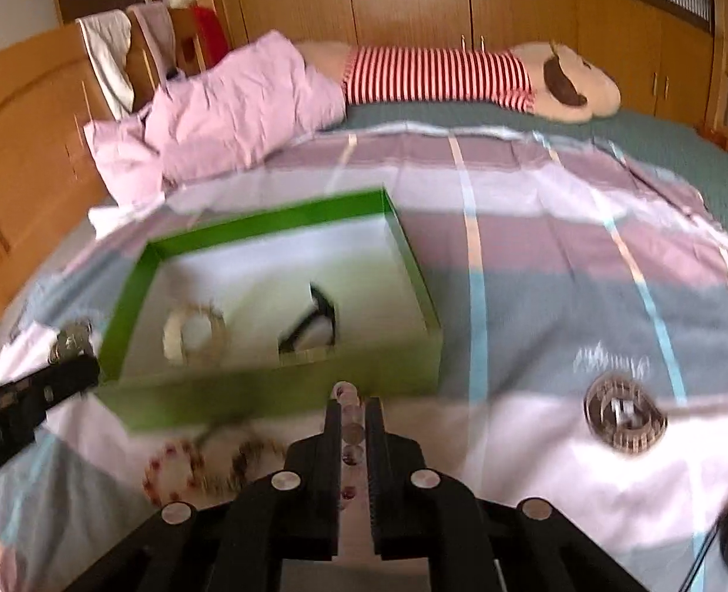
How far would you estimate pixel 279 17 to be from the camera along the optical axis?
94.1 centimetres

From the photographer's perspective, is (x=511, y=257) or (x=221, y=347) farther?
(x=511, y=257)

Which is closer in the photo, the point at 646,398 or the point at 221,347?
the point at 646,398

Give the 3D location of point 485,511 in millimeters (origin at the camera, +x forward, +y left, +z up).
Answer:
(70, -29, -49)

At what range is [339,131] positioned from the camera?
2.399 feet

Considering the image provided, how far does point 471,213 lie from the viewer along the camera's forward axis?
1.474 ft

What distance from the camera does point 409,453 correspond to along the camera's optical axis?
89 mm

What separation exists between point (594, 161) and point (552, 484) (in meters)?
0.601

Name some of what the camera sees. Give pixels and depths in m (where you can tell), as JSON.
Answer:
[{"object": "pale bracelet", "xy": [194, 335]}, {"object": "striped plush toy", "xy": [477, 80], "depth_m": 0.829}, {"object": "black band", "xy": [321, 312]}, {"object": "red bead bracelet", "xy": [173, 468]}, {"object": "pink quilt", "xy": [244, 106], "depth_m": 0.624}, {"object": "striped sheet", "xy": [566, 300], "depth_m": 0.321}]

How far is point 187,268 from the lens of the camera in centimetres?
39.1

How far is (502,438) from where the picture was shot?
9.20 inches

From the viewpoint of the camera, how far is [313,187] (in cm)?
55.3

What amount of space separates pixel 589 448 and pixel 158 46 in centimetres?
114.0

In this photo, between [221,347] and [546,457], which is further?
[221,347]

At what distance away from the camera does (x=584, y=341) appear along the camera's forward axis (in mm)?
278

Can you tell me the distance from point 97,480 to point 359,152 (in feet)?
2.096

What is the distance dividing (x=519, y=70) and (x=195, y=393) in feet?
3.403

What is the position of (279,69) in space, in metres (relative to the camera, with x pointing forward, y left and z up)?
(0.671, 0.180, 0.502)
